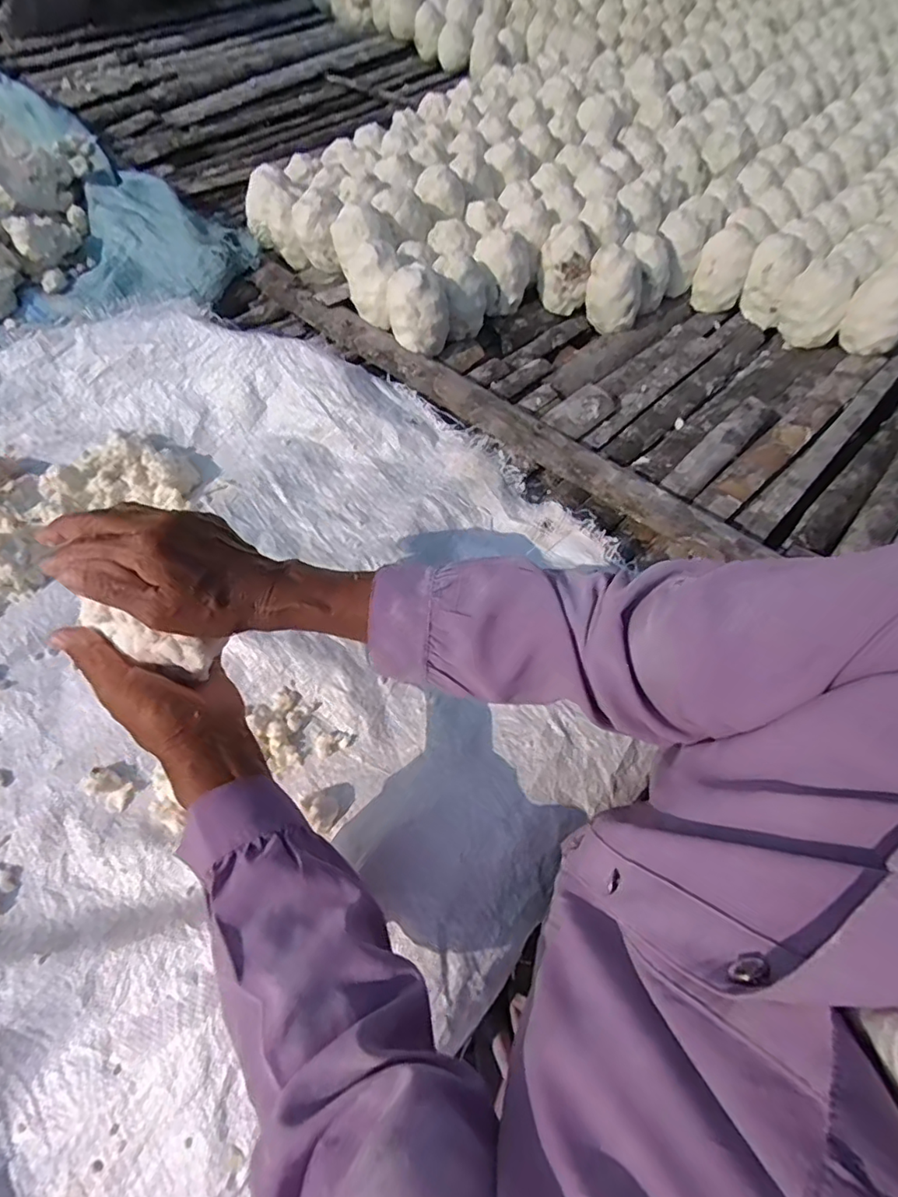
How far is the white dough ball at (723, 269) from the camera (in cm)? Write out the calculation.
Endpoints: (737, 225), (707, 314)
Real size ≈ 14.5 cm
Apparent size = √((737 − 707)² + (314 − 225)²) = 94 px
Focal length ≈ 560 px
Distance from the camera = focal length × real size / apparent size = 560 × 14.5 / 94 = 86.4 cm
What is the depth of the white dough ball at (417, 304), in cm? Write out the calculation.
Endpoints: (416, 262), (416, 353)
Real size ≈ 12.3 cm
Apparent size = 353 − 262 = 91 px
Distance from the camera = focal length × real size / apparent size = 560 × 12.3 / 91 = 75.7 cm
